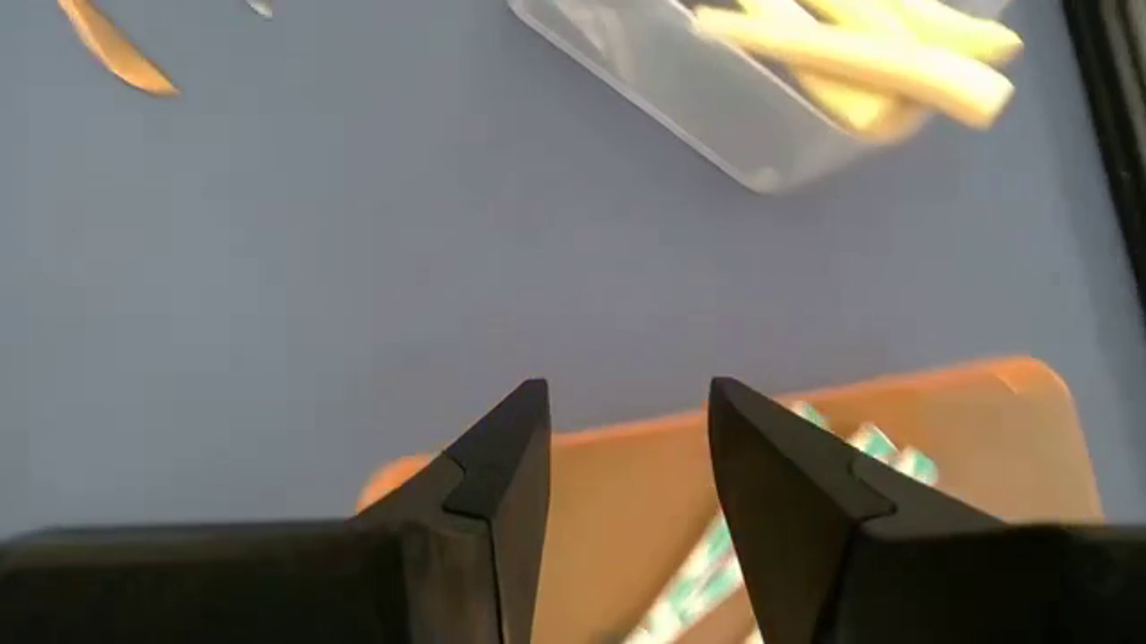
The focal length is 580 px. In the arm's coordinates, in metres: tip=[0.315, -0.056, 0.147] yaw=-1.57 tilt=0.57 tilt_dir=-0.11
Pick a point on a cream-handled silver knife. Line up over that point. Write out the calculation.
Cream-handled silver knife: at (104, 42)
Going straight down, the gripper lands at: (570, 429)
Error right in the image ≈ -0.214 m
Error up in the image ≈ 0.173 m
Image right, in the arm's axes = (cos(yaw), sin(yaw)) = (cos(-1.57), sin(-1.57)) = (0.001, -1.000)
Image up, in the arm's axes = (-sin(yaw), cos(yaw)) = (1.000, 0.001)
Move = error right × image right + error up × image up = -0.214 × (0.001, -1.000) + 0.173 × (1.000, 0.001) = (0.173, 0.214) m
New position = tip + move = (0.315, -0.056) + (0.173, 0.214) = (0.488, 0.158) m
Distance to move = √(0.173² + 0.214²) = 0.275 m
Lined up already (within 0.02 m)? 0.275 ≥ 0.02, so no
